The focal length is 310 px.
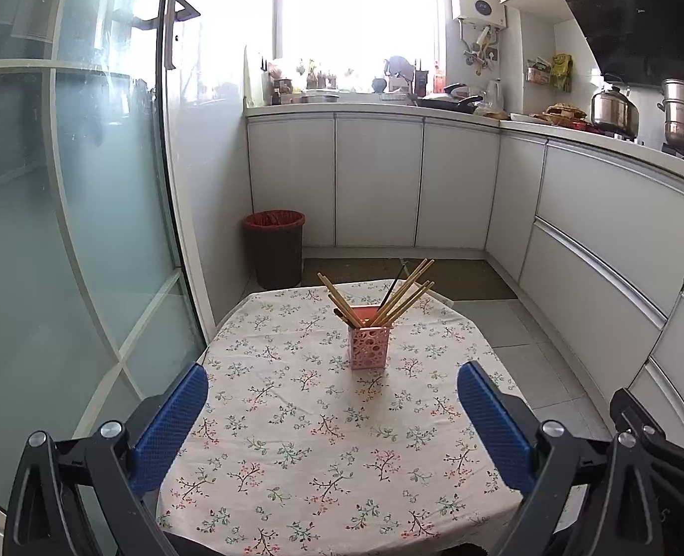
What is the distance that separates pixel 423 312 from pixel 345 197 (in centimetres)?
83.4

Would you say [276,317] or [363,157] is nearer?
[276,317]

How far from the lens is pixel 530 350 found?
0.966 m

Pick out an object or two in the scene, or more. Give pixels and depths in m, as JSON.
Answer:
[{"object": "floral tablecloth", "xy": [314, 432], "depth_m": 0.446}, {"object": "pink holder", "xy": [369, 339], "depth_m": 0.542}]

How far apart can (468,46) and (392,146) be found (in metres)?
1.066

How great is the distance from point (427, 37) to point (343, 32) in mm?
556

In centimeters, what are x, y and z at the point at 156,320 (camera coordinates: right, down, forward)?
(-30.8, 7.0, 44.1)

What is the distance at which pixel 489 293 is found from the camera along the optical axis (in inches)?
51.78

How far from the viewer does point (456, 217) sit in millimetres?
1464

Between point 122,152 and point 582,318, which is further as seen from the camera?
point 582,318

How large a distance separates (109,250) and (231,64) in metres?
1.031

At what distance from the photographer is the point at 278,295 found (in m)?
0.789

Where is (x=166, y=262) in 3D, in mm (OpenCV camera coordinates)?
(-322, -29, 497)

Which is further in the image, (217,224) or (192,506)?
(217,224)

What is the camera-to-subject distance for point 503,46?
53.06 inches

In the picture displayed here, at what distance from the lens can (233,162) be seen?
43.75 inches

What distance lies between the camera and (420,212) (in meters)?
1.454

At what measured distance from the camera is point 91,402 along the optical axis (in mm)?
239
